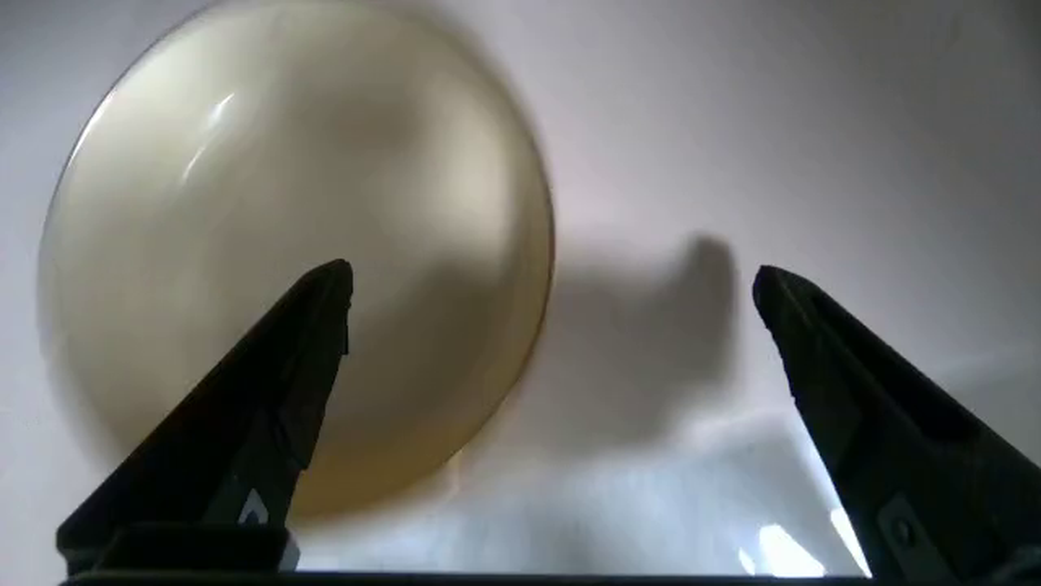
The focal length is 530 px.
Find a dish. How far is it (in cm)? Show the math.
Pixel: (295, 259)
Edges: (68, 167), (537, 334)
Size in pixels = sqrt((537 - 68)^2 + (334 - 167)^2) = 498 px
Real size: about 14.3 cm
Depth = focal length * real size / size in pixels = 530 * 14.3 / 498 = 15.2 cm
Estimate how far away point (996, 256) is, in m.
0.127
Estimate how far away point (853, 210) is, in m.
0.132
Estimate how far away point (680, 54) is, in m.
0.143
